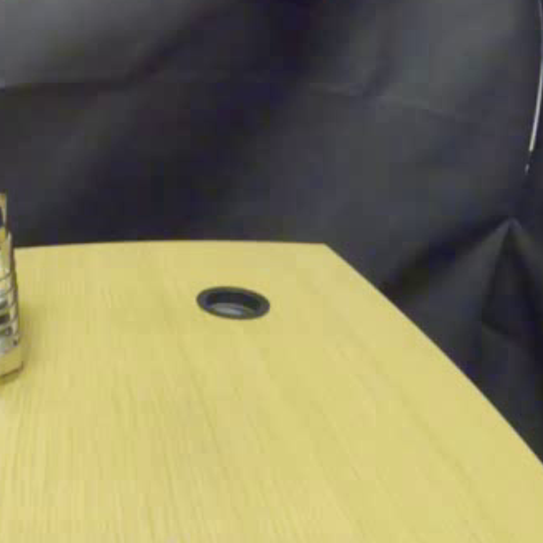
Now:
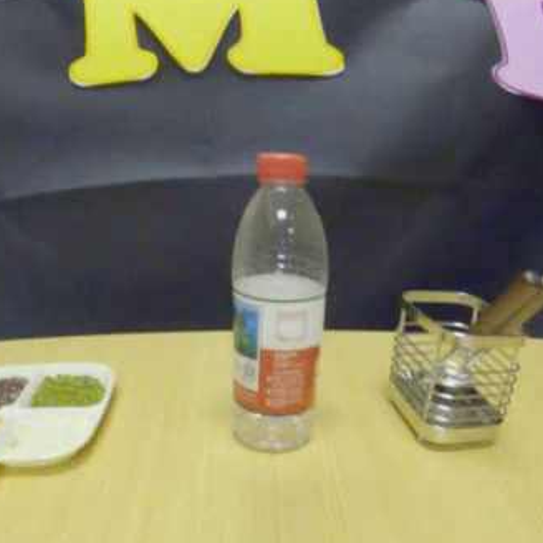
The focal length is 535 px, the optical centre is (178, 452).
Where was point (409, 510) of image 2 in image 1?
out of view
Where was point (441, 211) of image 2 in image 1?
[107, 111]
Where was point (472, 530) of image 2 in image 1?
out of view
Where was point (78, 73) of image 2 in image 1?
out of view
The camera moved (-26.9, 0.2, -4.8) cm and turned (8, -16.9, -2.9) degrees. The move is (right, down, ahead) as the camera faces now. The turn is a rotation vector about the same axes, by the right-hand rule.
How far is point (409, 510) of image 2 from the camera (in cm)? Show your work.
Match in image 1: out of view, so can't triangulate
Depth by eye ≈ 32.8 cm
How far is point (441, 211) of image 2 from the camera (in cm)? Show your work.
Match in image 1: (107, 111)
Lens distortion: too large to triangulate
Depth by eye ≈ 59.9 cm
